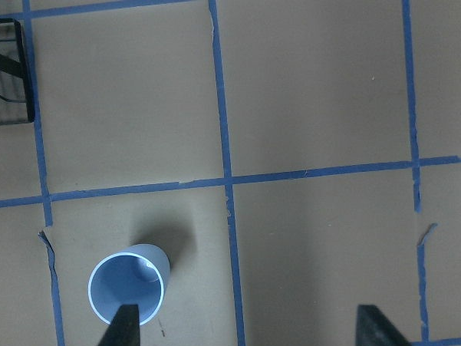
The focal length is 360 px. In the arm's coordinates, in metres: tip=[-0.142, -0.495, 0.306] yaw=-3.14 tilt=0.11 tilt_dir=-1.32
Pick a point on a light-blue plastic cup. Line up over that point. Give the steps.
Light-blue plastic cup: at (133, 276)
Spot straight below the gripper: (235, 227)
Offset right in the picture ≈ -0.135 m
Offset up in the picture ≈ -0.062 m
Picture right, in the arm's axes = (cos(yaw), sin(yaw)) = (cos(-3.14), sin(-3.14)) = (-1.000, -0.002)
Picture up, in the arm's axes = (-sin(yaw), cos(yaw)) = (0.002, -1.000)
Move = offset right × picture right + offset up × picture up = -0.135 × (-1.000, -0.002) + (-0.062) × (0.002, -1.000) = (0.135, 0.062) m
Target = tip + move = (-0.142, -0.495) + (0.135, 0.062) = (-0.007, -0.433) m
Distance to move = √(0.135² + 0.062²) = 0.149 m
Lined up before the move (within 0.02 m)? 0.149 ≥ 0.02, so no
